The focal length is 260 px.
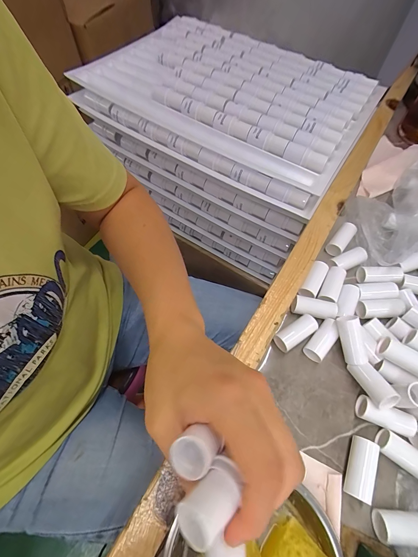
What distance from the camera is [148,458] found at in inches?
12.94

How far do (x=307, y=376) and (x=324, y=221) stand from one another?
190mm

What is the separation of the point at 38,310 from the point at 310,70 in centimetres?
56.0

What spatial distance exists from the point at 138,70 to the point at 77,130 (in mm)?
326

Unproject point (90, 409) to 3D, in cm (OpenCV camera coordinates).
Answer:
(-16.0, 17.6, 35.4)

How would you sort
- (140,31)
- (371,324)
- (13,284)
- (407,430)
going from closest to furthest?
(13,284)
(407,430)
(371,324)
(140,31)

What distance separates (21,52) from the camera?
0.188 metres

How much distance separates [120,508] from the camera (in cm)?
30.2

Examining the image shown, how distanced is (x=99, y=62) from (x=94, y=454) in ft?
2.081

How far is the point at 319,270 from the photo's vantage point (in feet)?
1.054

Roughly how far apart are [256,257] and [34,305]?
0.370 metres

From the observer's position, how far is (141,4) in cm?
85.2

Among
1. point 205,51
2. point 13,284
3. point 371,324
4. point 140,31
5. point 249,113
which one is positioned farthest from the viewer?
point 140,31

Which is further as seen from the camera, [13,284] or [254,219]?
[254,219]

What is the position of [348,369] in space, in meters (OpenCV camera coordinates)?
(0.144, 0.093, 0.271)

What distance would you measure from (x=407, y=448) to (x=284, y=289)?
17.6 cm

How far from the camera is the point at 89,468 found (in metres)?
0.310

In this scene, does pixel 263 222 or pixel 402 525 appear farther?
pixel 263 222

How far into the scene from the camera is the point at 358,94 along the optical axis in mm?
427

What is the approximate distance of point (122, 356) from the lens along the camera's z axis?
1.364 feet

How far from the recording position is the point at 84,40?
0.728 meters

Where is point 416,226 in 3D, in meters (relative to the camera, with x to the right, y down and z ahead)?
(0.251, -0.063, 0.318)

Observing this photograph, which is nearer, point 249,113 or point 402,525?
point 402,525
